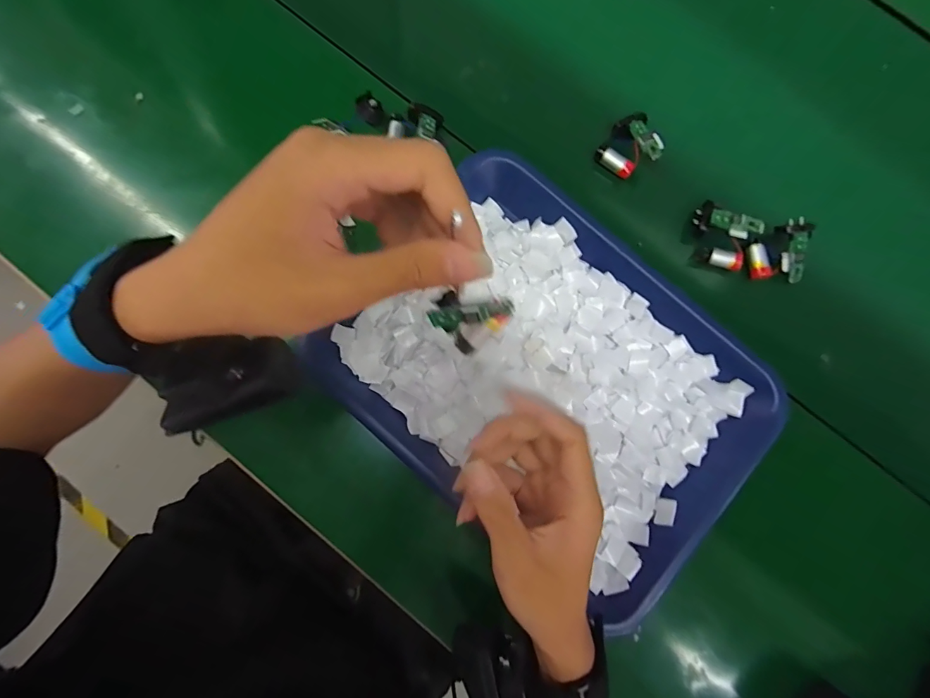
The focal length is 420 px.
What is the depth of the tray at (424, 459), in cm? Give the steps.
Edge pixels: (311, 333), (646, 615)
Physical size ≈ 35.8 cm
Apparent size = √((646 − 311)² + (615 − 333)²) = 438 px
Depth = focal length × physical size / apparent size = 420 × 35.8 / 438 = 34.3 cm
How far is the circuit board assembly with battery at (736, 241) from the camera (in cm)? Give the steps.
Edge pixels: (691, 216), (760, 242)
Physical size ≈ 6.7 cm
Apparent size = √((760 − 691)² + (242 − 216)²) = 74 px
Depth = focal length × physical size / apparent size = 420 × 6.7 / 74 = 38.0 cm
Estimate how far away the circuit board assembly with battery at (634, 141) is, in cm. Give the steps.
Edge pixels: (600, 166), (654, 130)
Physical size ≈ 6.0 cm
Apparent size = √((654 − 600)² + (166 − 130)²) = 65 px
Depth = focal length × physical size / apparent size = 420 × 6.0 / 65 = 38.8 cm
